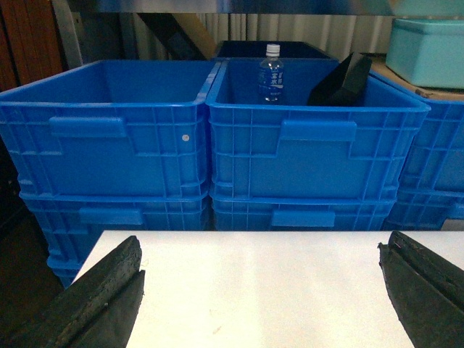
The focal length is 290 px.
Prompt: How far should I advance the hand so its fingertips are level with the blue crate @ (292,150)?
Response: approximately 32.0 centimeters

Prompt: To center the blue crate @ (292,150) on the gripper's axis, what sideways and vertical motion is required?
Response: right by 7.4 centimeters / down by 11.2 centimeters

